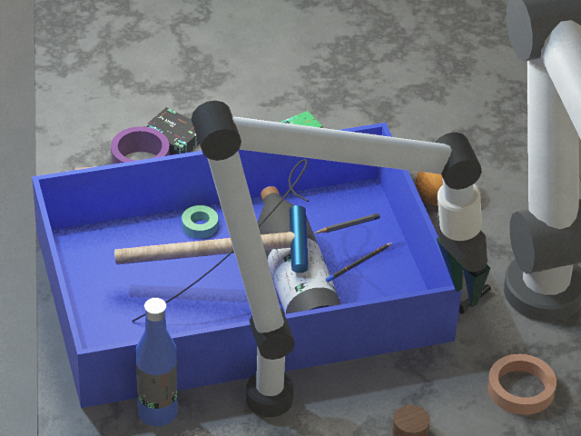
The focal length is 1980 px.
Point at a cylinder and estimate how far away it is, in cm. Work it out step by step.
Location: (410, 421)
Endpoints: (393, 420), (429, 420)
Span in pixels = 429 - 393 = 36 px
Actual span ≈ 5.5 cm
Distance = focal length * actual span / span in pixels = 1980 * 5.5 / 36 = 302.5 cm
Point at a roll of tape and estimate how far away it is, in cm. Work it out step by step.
Location: (516, 401)
Endpoints: (488, 379), (554, 388)
Span in pixels = sqrt((554 - 488)^2 + (388 - 379)^2) = 67 px
Actual span ≈ 10.3 cm
Distance = focal length * actual span / span in pixels = 1980 * 10.3 / 67 = 304.4 cm
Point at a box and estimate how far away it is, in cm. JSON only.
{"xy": [175, 131], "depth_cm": 343.2}
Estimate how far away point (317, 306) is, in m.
3.05
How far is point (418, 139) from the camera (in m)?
3.48
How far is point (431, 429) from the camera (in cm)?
299.9
